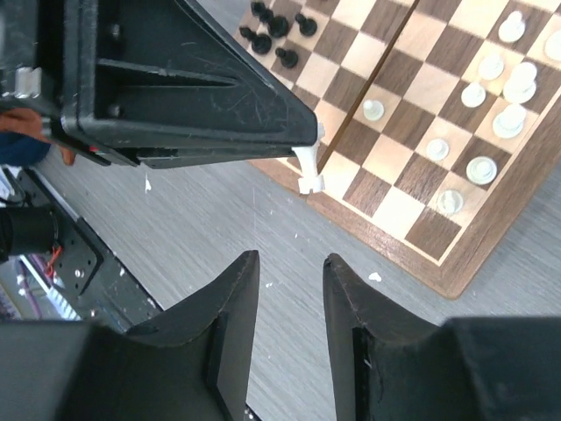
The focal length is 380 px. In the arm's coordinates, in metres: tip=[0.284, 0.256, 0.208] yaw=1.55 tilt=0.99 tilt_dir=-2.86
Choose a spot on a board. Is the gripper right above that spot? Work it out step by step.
Board: at (387, 183)
Spot straight below the gripper: (377, 246)
Offset right in the picture ≈ 0.009 m
Offset up in the picture ≈ 0.050 m
Picture right, in the arm's axes = (cos(yaw), sin(yaw)) = (cos(1.55), sin(1.55)) = (0.021, 1.000)
Picture up, in the arm's axes = (-sin(yaw), cos(yaw)) = (-1.000, 0.021)
Move = offset right × picture right + offset up × picture up = 0.009 × (0.021, 1.000) + 0.050 × (-1.000, 0.021) = (-0.050, 0.010) m
Goal = tip + move = (0.284, 0.256) + (-0.050, 0.010) = (0.234, 0.266) m
Length of the move = √((-0.050)² + 0.010²) = 0.051 m
Lined up (within 0.02 m)? 0.051 ≥ 0.02, so no
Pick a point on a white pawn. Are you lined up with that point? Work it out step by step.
White pawn: at (510, 31)
Spot straight below the gripper: (377, 246)
Offset right in the picture ≈ 0.097 m
Offset up in the picture ≈ 0.151 m
Picture right, in the arm's axes = (cos(yaw), sin(yaw)) = (cos(1.55), sin(1.55)) = (0.021, 1.000)
Picture up, in the arm's axes = (-sin(yaw), cos(yaw)) = (-1.000, 0.021)
Move = offset right × picture right + offset up × picture up = 0.097 × (0.021, 1.000) + 0.151 × (-1.000, 0.021) = (-0.149, 0.100) m
Goal = tip + move = (0.284, 0.256) + (-0.149, 0.100) = (0.135, 0.356) m
Length of the move = √((-0.149)² + 0.100²) = 0.179 m
Lined up (within 0.02 m)? 0.179 ≥ 0.02, so no
